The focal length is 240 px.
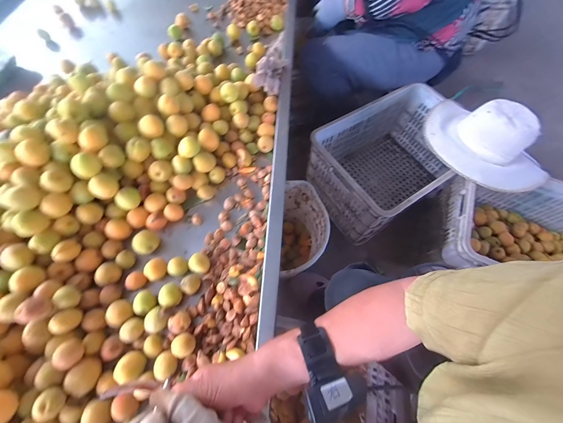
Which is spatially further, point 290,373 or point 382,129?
point 382,129

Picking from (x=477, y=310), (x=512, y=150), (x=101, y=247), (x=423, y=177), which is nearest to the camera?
(x=477, y=310)

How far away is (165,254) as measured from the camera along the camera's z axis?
0.493m

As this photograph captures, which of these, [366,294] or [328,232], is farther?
[328,232]

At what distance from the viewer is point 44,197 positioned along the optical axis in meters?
0.414

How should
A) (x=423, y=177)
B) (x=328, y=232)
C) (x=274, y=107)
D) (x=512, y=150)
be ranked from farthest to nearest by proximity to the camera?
1. (x=423, y=177)
2. (x=512, y=150)
3. (x=328, y=232)
4. (x=274, y=107)

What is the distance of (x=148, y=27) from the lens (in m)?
0.843

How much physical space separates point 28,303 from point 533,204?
1.349 metres

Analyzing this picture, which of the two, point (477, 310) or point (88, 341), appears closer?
point (477, 310)

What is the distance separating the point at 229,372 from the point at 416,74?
1065mm

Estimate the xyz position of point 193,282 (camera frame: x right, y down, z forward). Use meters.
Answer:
(-0.156, 0.127, 0.429)

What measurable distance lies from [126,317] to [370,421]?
0.612 m

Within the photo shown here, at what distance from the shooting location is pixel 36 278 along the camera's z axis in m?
0.396

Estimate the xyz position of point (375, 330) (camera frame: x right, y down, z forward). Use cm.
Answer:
(10.9, 13.9, 28.1)

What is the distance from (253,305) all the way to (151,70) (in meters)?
0.512

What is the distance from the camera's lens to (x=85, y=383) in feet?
1.161

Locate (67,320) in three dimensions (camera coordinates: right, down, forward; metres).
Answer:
(-0.336, 0.171, 0.379)

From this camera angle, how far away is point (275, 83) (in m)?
0.593

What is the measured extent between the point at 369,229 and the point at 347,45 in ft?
2.026

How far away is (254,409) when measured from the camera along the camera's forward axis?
0.287 meters

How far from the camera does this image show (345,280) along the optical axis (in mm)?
390

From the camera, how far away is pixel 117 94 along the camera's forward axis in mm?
498

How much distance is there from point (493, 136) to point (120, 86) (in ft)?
3.258
